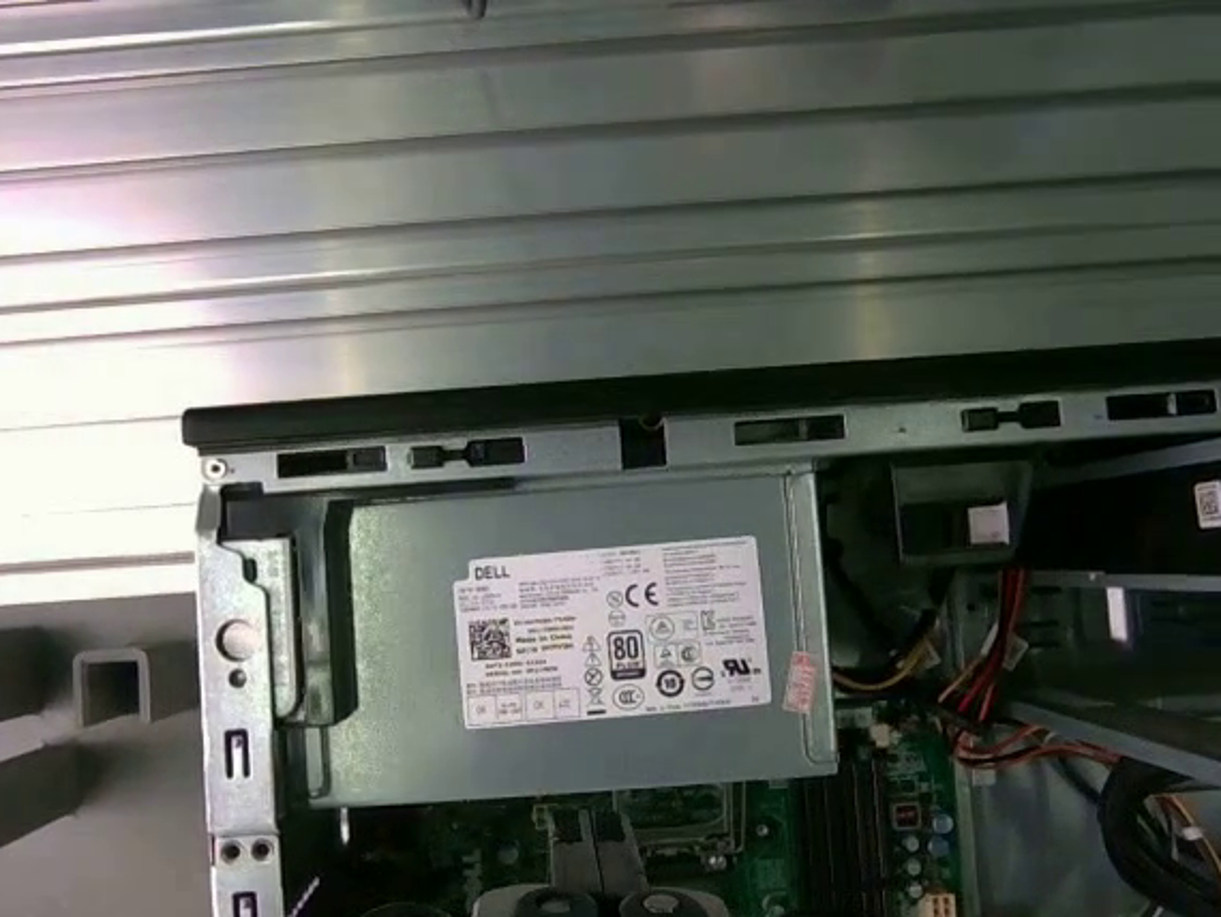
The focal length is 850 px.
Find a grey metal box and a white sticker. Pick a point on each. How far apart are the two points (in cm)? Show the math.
Grey metal box: pixel (403, 748), depth ~ 21.4 cm
White sticker: pixel (624, 630), depth ~ 21.5 cm
Offset across the image ~ 6.3 cm
Depth offset = 21.5 - 21.4 = 0.1 cm
Total distance = sqrt(offset across the image**2 + depth offset**2) = sqrt(6.3**2 + 0.1**2) = 6.3 cm
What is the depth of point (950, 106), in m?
0.381
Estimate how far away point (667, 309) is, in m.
0.379
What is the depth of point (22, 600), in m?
0.377
